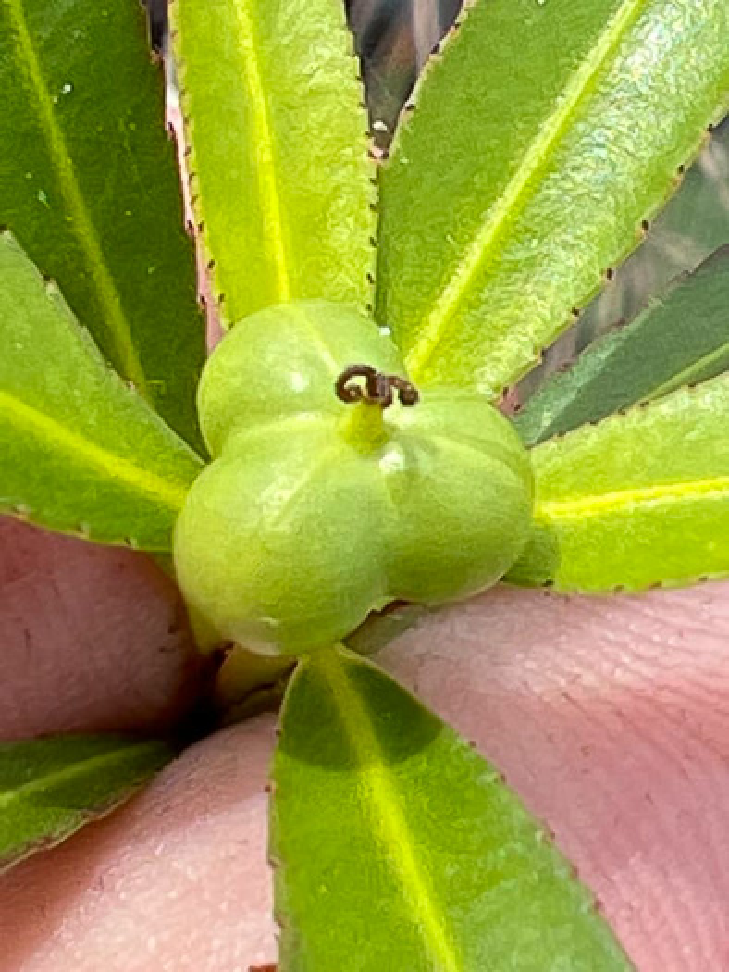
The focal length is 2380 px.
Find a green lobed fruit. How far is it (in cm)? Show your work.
Location: (341, 486)
Edges: (189, 493), (530, 474)
Span in pixels = √((530 - 189)² + (493 - 474)²) = 342 px
True span ≈ 1.1 cm
Distance = focal length × true span / span in pixels = 2380 × 1.1 / 342 = 7.7 cm
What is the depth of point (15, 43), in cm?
8.9
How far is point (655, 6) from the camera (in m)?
0.09
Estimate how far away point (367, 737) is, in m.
0.09
